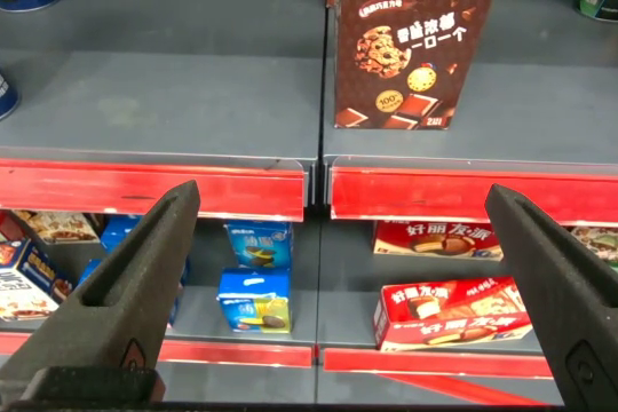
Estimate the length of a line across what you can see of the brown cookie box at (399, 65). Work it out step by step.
True size ≈ 9.8 cm
Edge pixels: (335, 65), (470, 65)
Apparent size = 470 - 335 = 135 px
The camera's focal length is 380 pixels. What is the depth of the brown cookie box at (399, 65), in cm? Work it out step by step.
Distance from the camera = focal length * true size / apparent size = 380 * 9.8 / 135 = 27.6 cm
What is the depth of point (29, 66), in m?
0.350
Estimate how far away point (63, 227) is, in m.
0.612
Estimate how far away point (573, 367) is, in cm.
8.2
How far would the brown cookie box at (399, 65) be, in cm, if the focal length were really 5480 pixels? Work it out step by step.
Distance from the camera = focal length * true size / apparent size = 5480 * 9.8 / 135 = 397.8 cm
